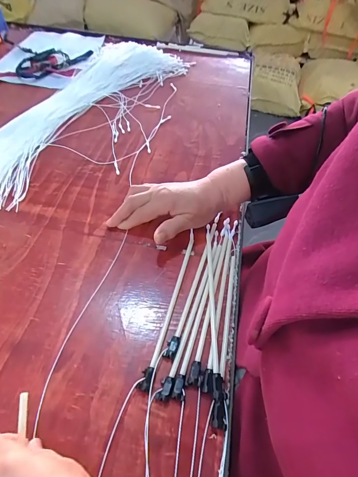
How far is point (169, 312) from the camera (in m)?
0.353
